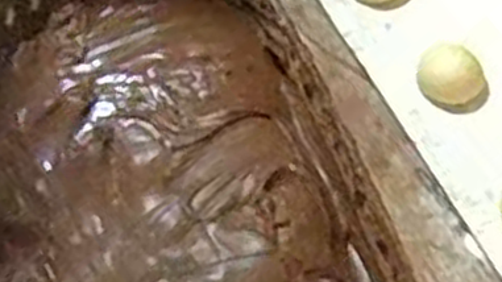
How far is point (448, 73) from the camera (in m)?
0.713
